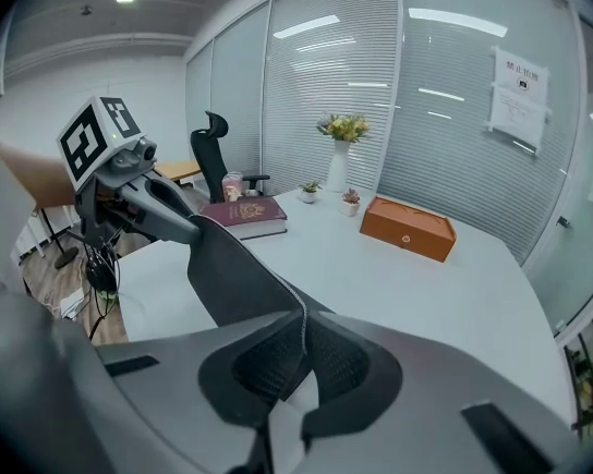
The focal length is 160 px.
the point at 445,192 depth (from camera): 68.8cm.
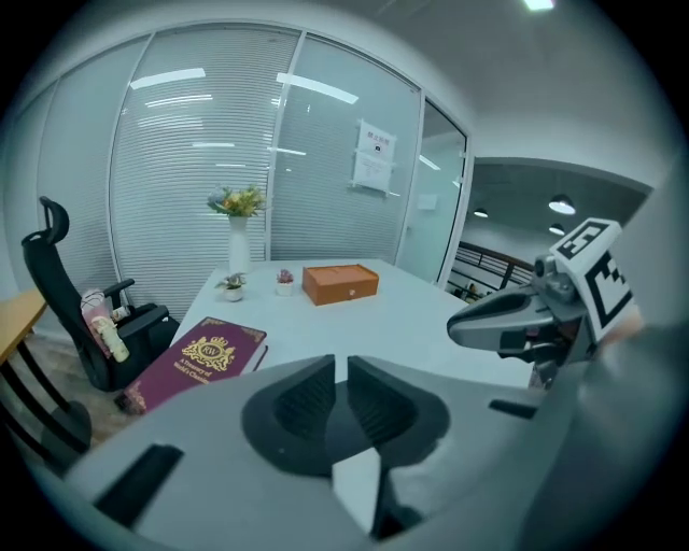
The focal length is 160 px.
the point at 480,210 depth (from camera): 376.8cm.
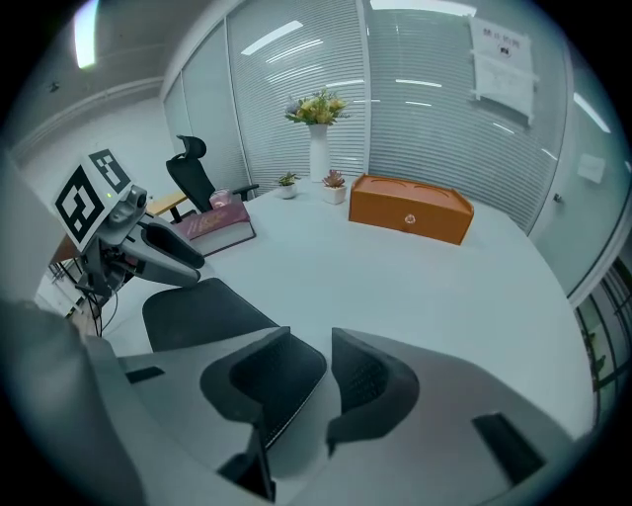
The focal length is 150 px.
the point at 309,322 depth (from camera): 15.5cm.
